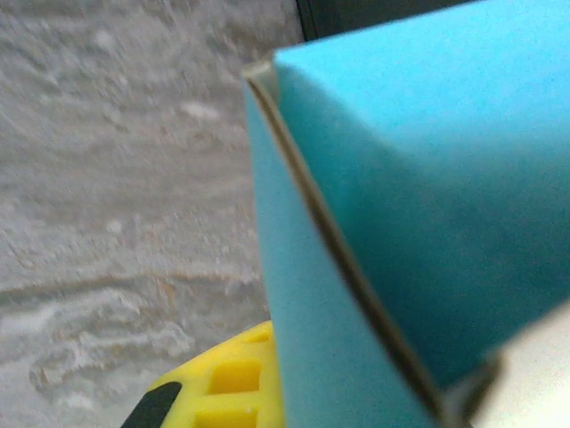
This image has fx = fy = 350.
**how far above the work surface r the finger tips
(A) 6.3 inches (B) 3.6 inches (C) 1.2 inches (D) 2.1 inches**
(A)

